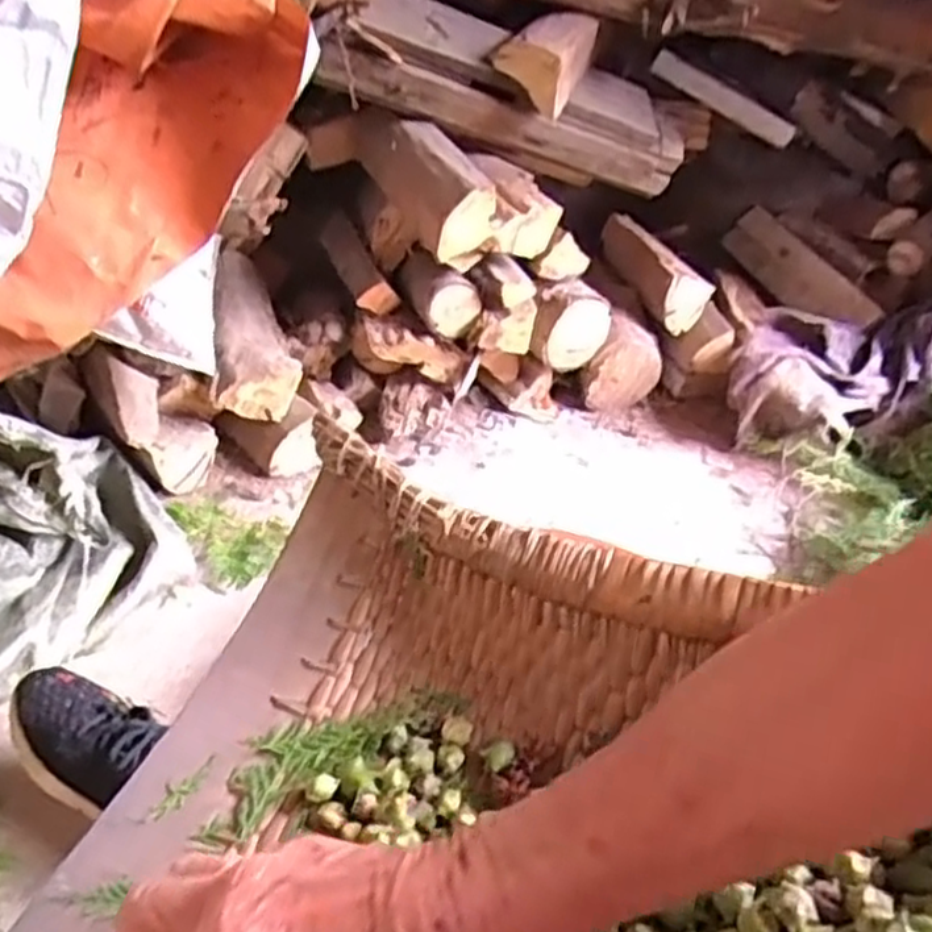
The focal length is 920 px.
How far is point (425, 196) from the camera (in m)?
1.063
